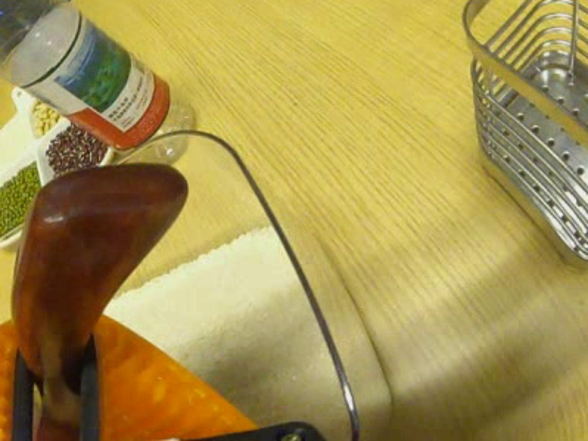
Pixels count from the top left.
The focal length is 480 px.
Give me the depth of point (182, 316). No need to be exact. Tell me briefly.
The depth is 270 millimeters.

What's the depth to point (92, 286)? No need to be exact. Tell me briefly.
The camera is 89 millimeters from point (92, 286).

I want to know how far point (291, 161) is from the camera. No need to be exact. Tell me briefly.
About 295 millimeters from the camera.

